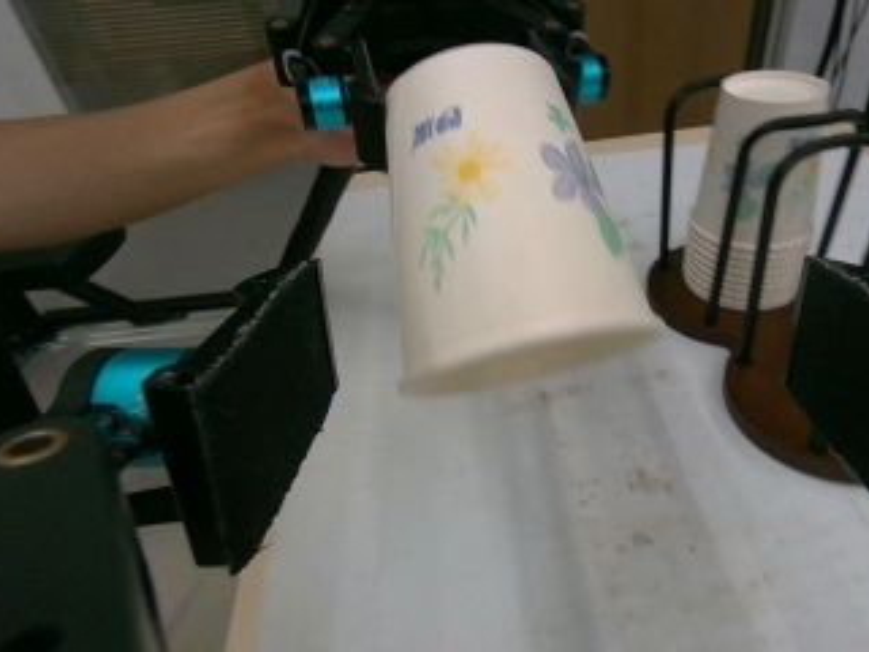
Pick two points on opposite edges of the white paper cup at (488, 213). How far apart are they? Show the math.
True size ≈ 5.3 cm
Edge pixels: (394, 238), (599, 185)
Apparent size = √((599 − 394)² + (238 − 185)²) = 212 px
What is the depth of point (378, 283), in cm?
42.8
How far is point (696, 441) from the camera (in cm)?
29.4
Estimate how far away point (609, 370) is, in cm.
33.7
